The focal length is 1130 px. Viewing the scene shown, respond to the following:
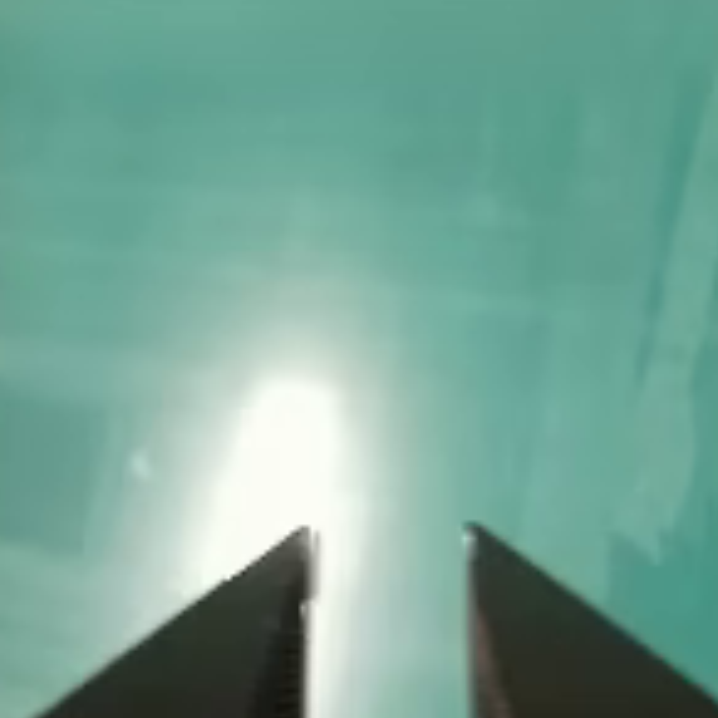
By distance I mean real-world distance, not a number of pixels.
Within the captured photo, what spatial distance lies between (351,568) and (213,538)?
5.2 centimetres

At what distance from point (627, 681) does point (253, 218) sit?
0.318m

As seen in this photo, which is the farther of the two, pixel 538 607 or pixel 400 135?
pixel 400 135

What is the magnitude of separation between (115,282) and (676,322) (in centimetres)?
20.5

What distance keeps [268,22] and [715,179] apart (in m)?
0.173

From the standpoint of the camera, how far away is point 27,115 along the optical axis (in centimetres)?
44.8

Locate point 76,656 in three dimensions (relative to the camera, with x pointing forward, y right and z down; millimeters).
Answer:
(407, -103, 109)

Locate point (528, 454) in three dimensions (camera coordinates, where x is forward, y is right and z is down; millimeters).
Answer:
(380, 57, 32)

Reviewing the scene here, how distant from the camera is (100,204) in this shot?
433 millimetres

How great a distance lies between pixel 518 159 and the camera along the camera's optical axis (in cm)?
39.3

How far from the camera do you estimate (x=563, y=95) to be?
39.1 cm

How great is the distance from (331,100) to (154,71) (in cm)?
7.4

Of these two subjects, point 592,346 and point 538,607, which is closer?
point 538,607

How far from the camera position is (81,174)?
43.8cm

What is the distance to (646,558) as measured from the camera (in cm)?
36.5

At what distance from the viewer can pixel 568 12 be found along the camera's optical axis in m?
0.394

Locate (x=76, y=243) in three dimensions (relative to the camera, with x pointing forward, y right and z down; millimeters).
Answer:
(434, -109, -45)

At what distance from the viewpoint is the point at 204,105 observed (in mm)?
428

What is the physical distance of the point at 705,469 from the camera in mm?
364
